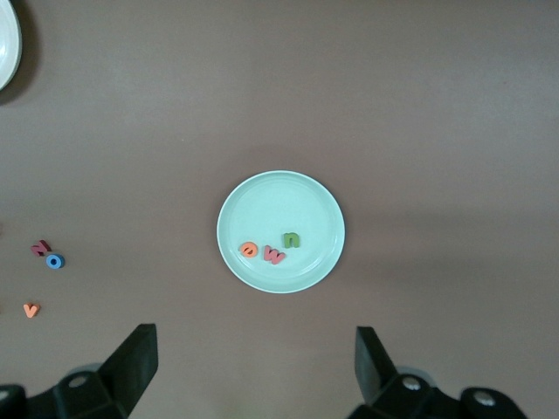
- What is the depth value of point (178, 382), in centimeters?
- Around 61.6 centimeters.
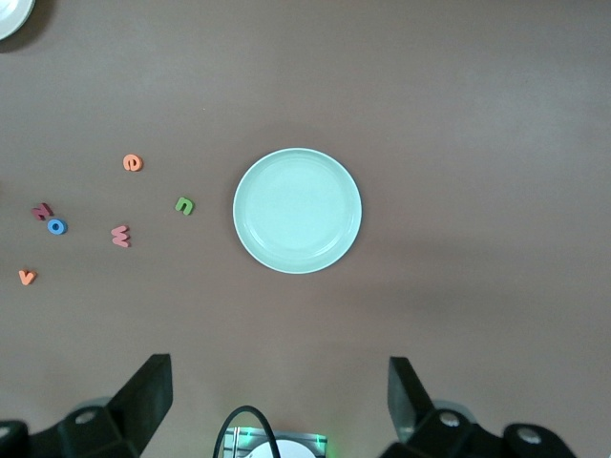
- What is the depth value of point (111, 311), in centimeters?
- Around 63.1 centimeters.
